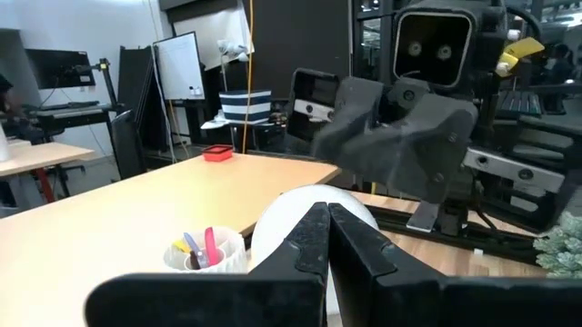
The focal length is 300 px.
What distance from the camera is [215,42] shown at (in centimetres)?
351.8

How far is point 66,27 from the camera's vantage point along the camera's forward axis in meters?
3.272

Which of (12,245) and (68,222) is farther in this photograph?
(68,222)

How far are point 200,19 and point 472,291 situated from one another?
13.309 feet

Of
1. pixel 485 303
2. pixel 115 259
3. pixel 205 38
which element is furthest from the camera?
pixel 205 38

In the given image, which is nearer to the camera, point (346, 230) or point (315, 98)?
point (346, 230)

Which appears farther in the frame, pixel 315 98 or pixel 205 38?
pixel 205 38

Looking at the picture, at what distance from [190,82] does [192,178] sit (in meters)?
2.706

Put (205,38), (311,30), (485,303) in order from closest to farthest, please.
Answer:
1. (485,303)
2. (311,30)
3. (205,38)

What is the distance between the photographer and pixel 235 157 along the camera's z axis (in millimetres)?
1382

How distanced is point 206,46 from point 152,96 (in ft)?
2.918

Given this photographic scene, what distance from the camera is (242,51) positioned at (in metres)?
3.451

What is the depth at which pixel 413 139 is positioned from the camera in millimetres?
149

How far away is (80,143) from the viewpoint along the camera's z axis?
9.708 ft

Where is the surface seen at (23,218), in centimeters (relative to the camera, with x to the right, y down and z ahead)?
(-81.8, 15.8, 88.1)

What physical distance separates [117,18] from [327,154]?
4391 millimetres

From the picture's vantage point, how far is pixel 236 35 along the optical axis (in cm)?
342.3

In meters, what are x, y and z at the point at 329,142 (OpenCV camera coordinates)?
(0.017, -0.011, 0.139)

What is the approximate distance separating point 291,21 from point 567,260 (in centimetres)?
316.7

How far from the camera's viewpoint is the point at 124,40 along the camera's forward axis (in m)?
3.597

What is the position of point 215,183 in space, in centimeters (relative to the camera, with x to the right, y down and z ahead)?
(-28.1, 6.1, 105.3)

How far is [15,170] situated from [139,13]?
2892 mm

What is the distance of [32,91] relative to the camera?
2614mm
